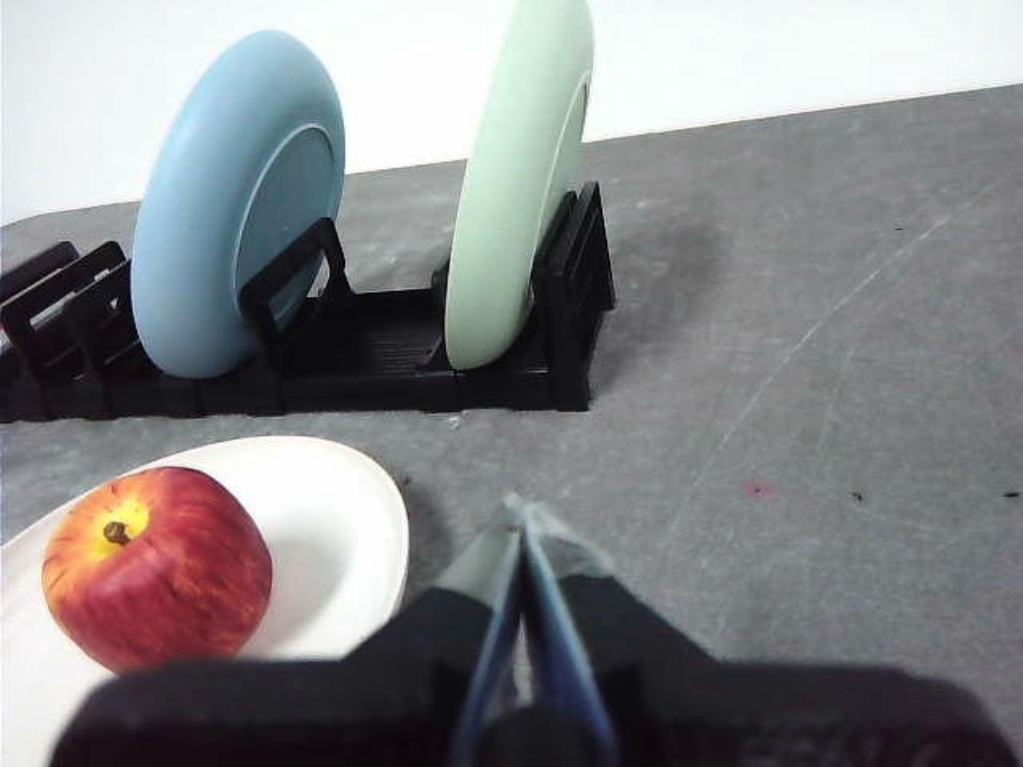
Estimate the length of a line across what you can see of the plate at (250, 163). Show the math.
Real size: about 17.9 cm
Opposite edges: (144, 349), (319, 61)
Size in the image = sqrt((319 - 144)^2 + (349 - 61)^2) = 337 px
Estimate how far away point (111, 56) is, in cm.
82.3
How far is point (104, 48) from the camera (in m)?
0.819
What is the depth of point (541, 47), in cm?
28.5
